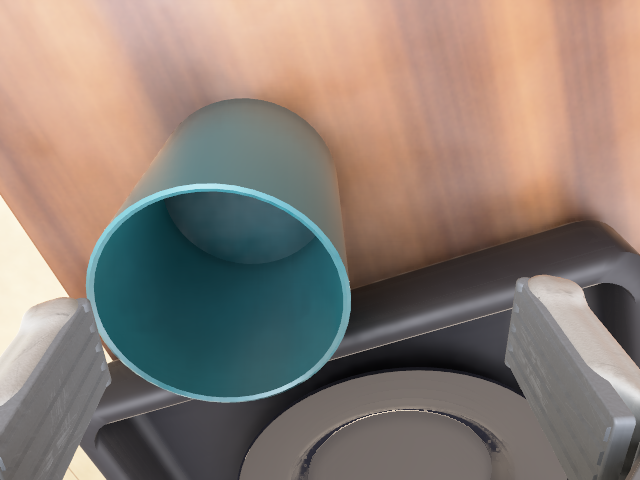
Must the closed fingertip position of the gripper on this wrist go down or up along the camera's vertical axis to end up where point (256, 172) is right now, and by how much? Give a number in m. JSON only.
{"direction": "up", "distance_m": 0.038}

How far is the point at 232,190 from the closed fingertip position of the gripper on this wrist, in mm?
37

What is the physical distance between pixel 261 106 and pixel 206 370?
3.59 inches

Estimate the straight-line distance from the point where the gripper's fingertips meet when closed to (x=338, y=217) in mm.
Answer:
46

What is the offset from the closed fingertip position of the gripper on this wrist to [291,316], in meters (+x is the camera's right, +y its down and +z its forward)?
(-0.006, 0.005, 0.059)

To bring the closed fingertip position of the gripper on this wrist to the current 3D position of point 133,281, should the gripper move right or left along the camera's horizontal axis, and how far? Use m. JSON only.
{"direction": "left", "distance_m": 0.055}

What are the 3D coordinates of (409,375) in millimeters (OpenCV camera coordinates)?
(38, 57, 239)

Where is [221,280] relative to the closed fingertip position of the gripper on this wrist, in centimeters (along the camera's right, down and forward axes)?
(-3.5, -0.5, 8.6)

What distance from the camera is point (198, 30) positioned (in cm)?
19.4

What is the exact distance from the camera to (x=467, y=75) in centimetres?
20.3

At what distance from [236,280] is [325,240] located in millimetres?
89

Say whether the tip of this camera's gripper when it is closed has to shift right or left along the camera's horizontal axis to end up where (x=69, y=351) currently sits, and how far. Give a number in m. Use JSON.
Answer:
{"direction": "left", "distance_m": 0.048}

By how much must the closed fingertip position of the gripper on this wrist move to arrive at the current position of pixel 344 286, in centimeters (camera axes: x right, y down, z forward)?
(1.0, -0.9, 1.4)

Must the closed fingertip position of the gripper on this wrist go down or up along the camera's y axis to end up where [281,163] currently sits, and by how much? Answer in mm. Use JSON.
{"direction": "up", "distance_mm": 42}

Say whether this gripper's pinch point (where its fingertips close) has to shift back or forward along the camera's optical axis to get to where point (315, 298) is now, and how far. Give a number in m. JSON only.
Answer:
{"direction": "forward", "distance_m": 0.056}

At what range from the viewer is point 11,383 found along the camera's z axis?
10.2 cm

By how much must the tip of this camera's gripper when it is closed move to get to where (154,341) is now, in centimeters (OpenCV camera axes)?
(-4.7, 1.0, 3.9)

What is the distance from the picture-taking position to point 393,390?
244mm

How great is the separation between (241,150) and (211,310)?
0.070 meters

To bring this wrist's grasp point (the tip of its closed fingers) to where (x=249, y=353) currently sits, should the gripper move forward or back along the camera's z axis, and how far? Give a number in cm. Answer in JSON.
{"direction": "forward", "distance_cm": 4.9}
